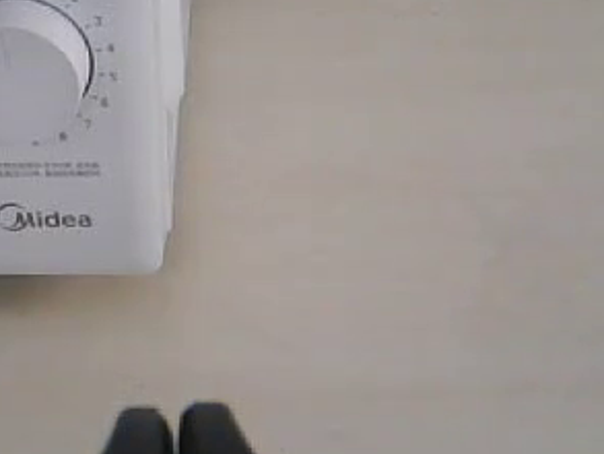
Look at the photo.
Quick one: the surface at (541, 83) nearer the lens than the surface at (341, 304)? No.
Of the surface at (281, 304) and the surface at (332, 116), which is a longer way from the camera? My answer is the surface at (332, 116).
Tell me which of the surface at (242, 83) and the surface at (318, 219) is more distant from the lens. That's the surface at (242, 83).
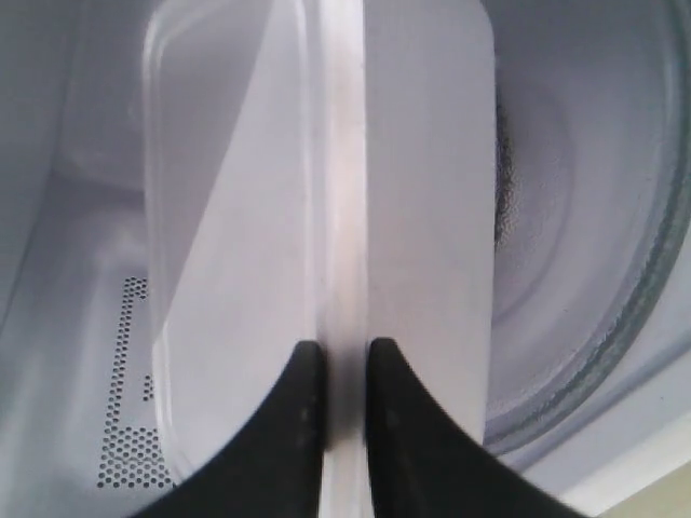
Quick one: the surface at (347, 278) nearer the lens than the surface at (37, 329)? Yes.
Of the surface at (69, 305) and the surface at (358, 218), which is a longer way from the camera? My answer is the surface at (69, 305).
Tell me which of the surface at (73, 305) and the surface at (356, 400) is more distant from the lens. That's the surface at (73, 305).
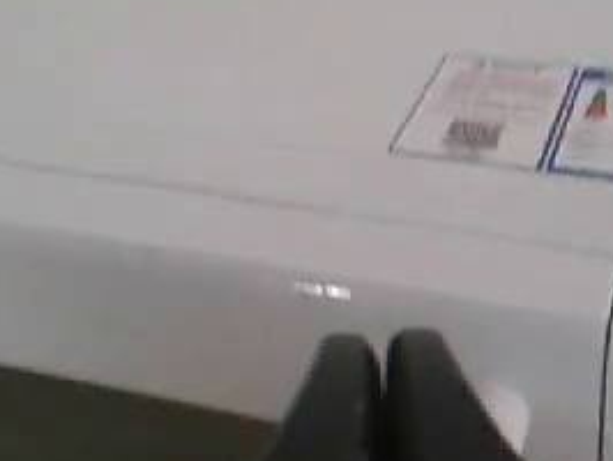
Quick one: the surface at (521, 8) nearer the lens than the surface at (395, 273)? No.
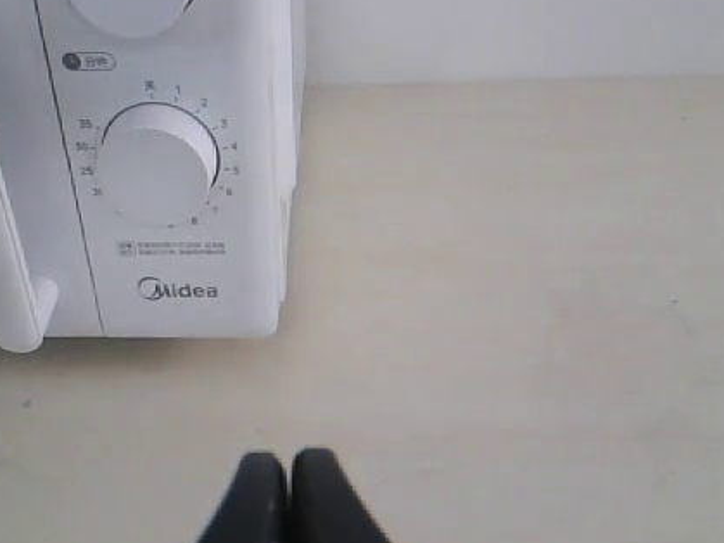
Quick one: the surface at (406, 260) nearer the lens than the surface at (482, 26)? Yes.
